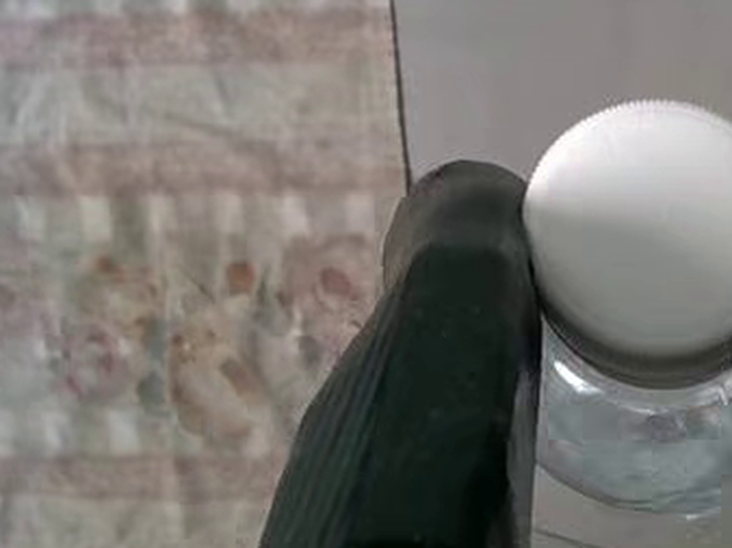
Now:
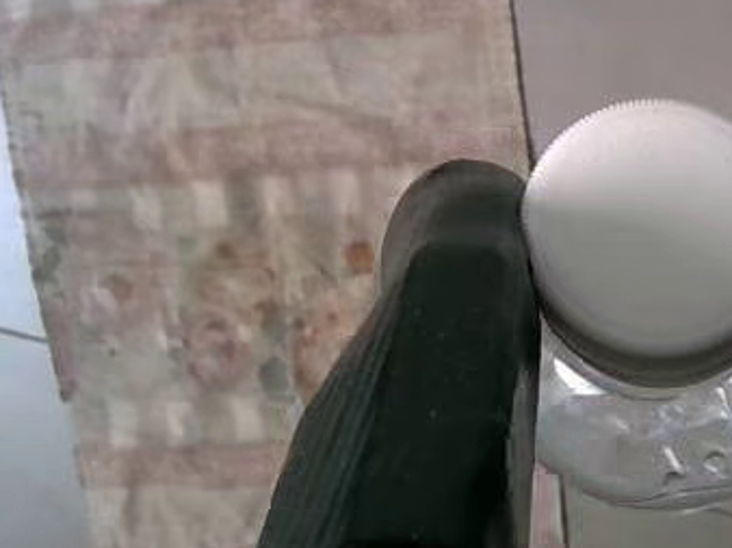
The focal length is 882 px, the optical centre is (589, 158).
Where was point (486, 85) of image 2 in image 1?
[367, 116]
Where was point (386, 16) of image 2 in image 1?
[274, 44]
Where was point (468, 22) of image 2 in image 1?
[353, 54]
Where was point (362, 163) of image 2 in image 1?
[245, 185]
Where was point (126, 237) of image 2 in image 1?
[10, 247]
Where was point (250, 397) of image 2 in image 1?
[127, 411]
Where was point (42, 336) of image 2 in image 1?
out of view
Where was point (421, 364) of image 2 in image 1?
on the gripper
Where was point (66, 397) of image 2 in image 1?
out of view
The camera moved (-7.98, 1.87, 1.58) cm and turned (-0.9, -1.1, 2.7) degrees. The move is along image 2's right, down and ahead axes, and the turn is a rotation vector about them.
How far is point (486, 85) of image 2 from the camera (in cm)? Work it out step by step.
In image 1: (367, 116)
Lens distortion: small
Without the rotation = (367, 116) rotated by (0.9, 1.1, -2.7) degrees = (383, 112)
Shift in x = 383 - 486 = -103 px
Pixels from centre = 383 - 589 = -206 px
Depth = (focal length * move right - pixels from centre * move ahead) / shift = (882 * (-7.98) - (-206) * 1.58) / (-103) = (-7038.36 - (-325.48)) / (-103) = -6712.88 / (-103) = 65.2 cm
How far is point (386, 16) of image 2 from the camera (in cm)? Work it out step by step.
In image 1: (274, 44)
Lens distortion: small
Without the rotation = (274, 44) rotated by (0.9, 1.1, -2.7) degrees = (287, 45)
Shift in x = 287 - 386 = -99 px
Pixels from centre = 287 - 589 = -302 px
Depth = (focal length * move right - pixels from centre * move ahead) / shift = (882 * (-7.98) - (-302) * 1.58) / (-99) = (-7038.36 - (-477.16)) / (-99) = -6561.2 / (-99) = 66.3 cm
